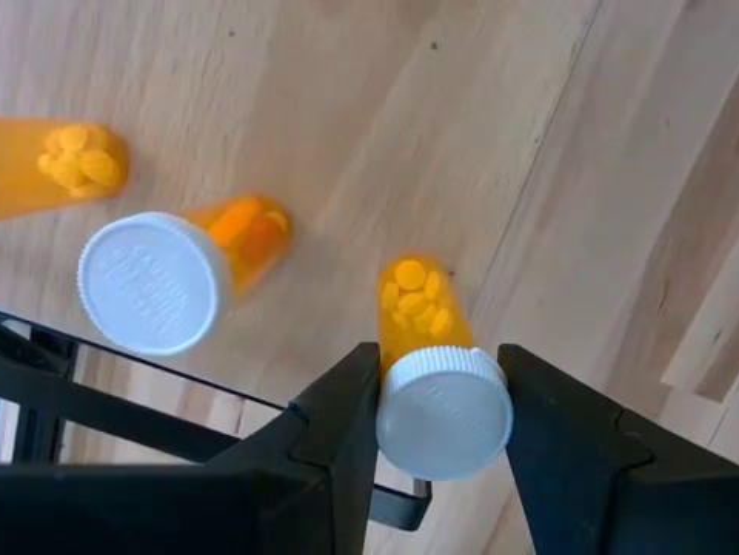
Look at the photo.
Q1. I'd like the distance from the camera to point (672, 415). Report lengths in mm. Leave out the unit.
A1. 311

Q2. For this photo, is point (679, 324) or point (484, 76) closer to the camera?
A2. point (484, 76)

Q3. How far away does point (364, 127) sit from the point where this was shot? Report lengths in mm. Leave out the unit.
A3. 140

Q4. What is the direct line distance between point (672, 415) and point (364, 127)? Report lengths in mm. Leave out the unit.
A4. 294

